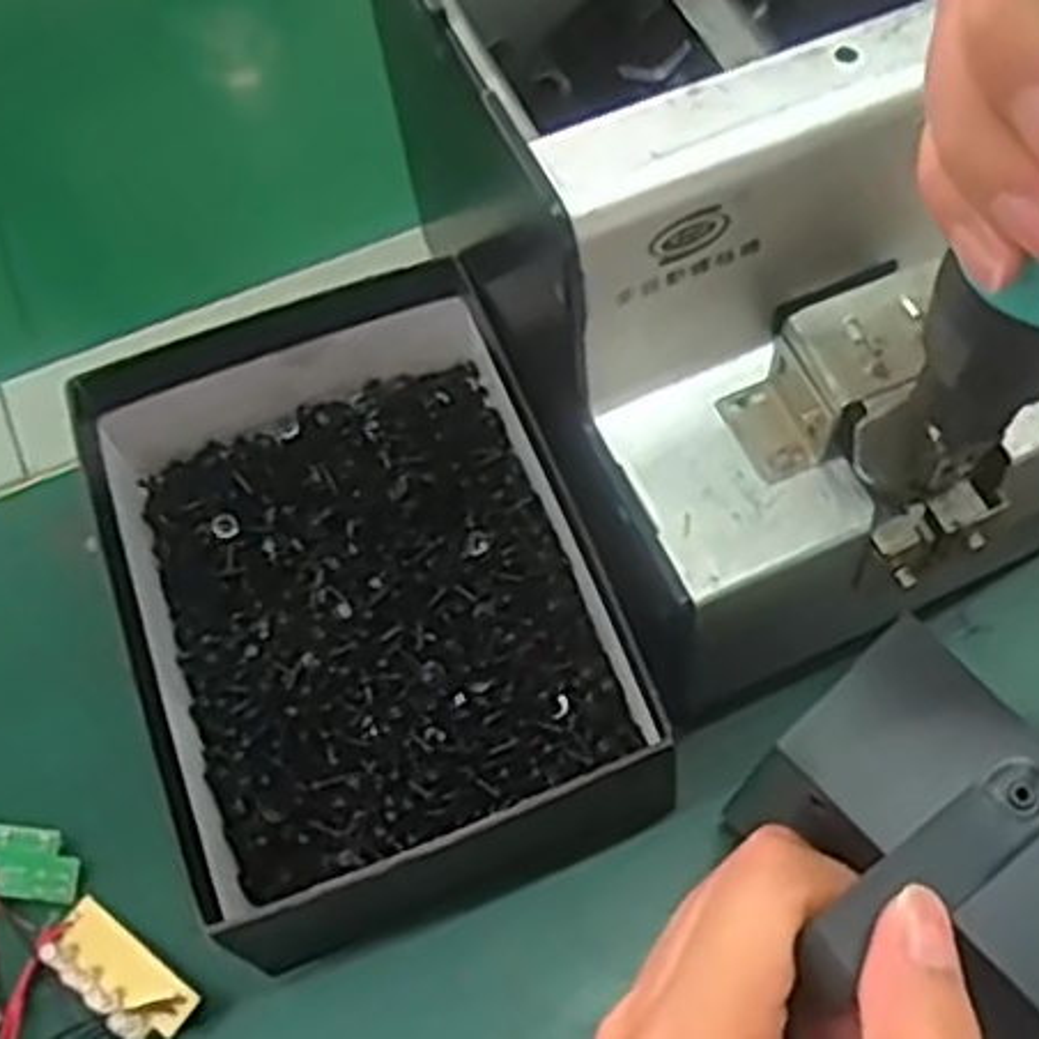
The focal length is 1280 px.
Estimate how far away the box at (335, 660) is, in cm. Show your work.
Opposite edges: (230, 323), (453, 905)
True size ≈ 16.8 cm
Size in pixels = sqrt((453 - 230)^2 + (905 - 323)^2) = 623 px
Distance = focal length * true size / size in pixels = 1280 * 16.8 / 623 = 34.5 cm
